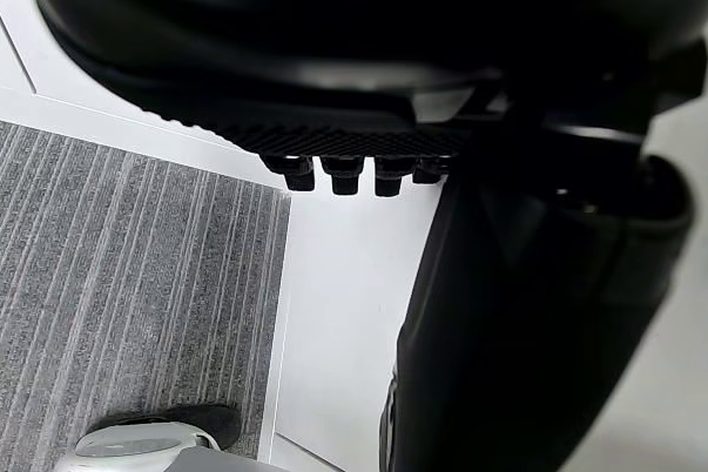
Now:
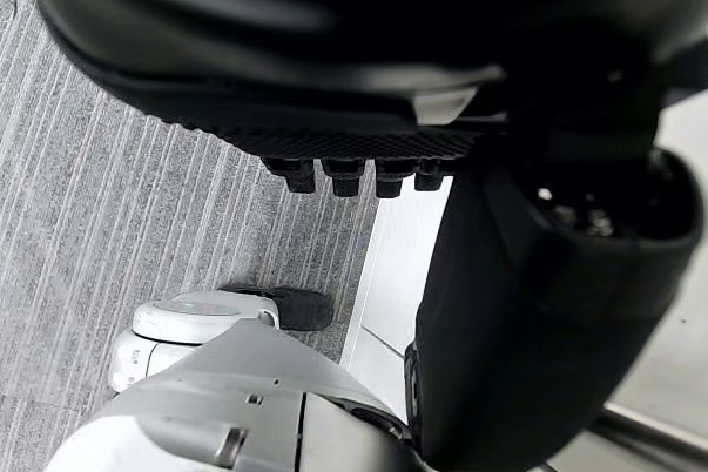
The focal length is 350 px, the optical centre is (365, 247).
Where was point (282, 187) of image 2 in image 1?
[170, 290]
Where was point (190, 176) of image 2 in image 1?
[52, 295]
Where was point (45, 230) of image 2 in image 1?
out of view
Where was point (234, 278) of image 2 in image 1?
[112, 408]
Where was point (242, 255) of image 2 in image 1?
[122, 378]
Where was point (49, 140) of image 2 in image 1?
out of view
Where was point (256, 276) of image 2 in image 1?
[142, 400]
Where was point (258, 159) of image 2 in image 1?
[140, 265]
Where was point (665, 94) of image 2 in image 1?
on the gripper
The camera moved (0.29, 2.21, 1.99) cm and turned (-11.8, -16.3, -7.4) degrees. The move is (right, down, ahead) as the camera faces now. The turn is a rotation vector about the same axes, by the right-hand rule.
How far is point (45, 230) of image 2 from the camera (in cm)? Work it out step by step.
Match in image 1: out of view, so can't triangulate
Estimated depth ≈ 52.5 cm
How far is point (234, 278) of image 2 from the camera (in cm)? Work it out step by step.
Match in image 1: (112, 408)
Lens distortion: small
With the camera's turn undone = (112, 408) rotated by (11.8, 16.3, 7.4) degrees = (239, 290)
Disparity in y = 290 − 278 = 12 px
Pixels from centre = 290 − 247 = 43 px
Depth = (focal length × move down − pixels from centre × move ahead) ÷ disparity = (350 × 2.21 − 43 × 1.99) ÷ 12 = (773.5 − 85.57) ÷ 12 = 687.93 ÷ 12 = 57.3 cm
